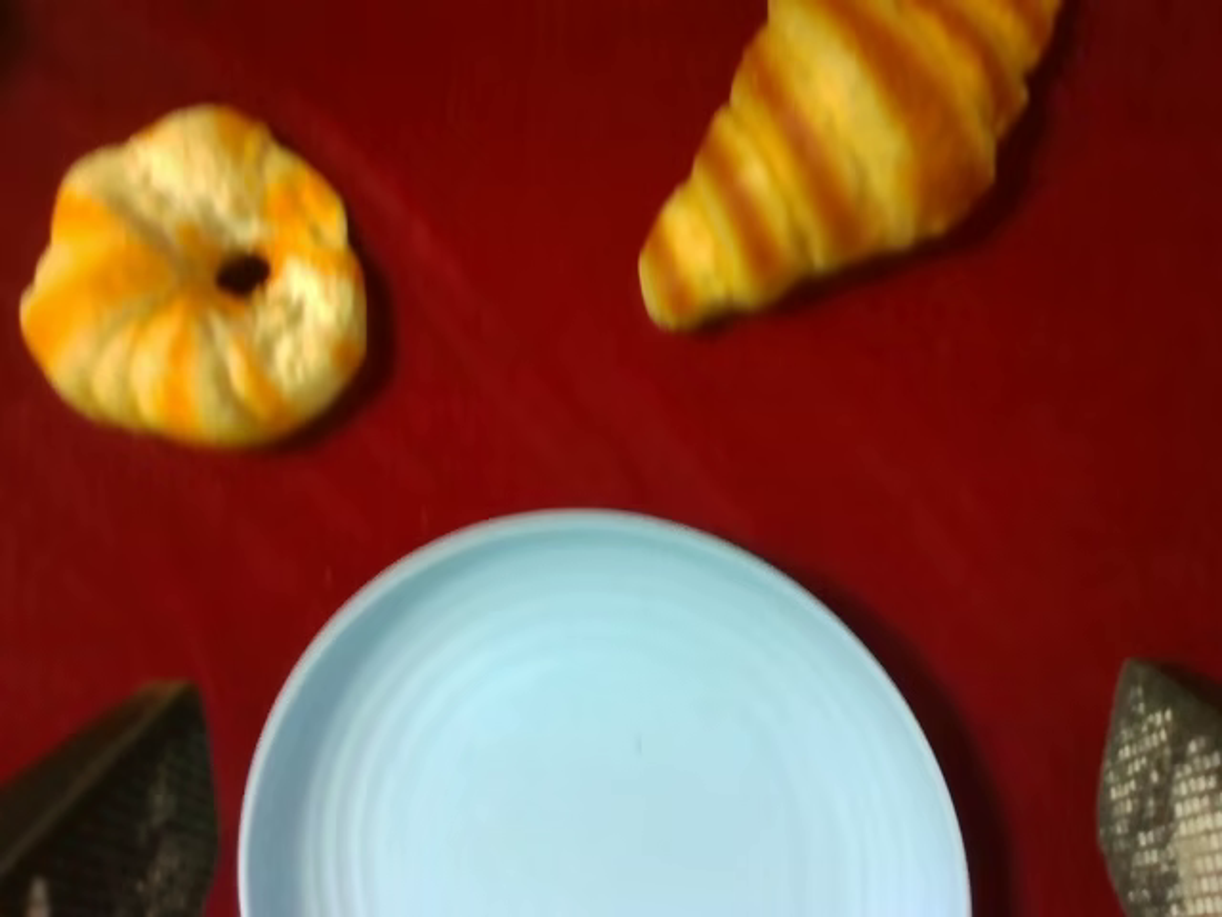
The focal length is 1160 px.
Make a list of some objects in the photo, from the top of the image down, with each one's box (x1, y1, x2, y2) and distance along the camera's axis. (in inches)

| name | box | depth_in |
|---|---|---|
| croissant | [640, 0, 1060, 329] | 13.0 |
| round pastry with hole | [19, 105, 367, 447] | 15.0 |
| light blue plate | [239, 512, 970, 917] | 15.1 |

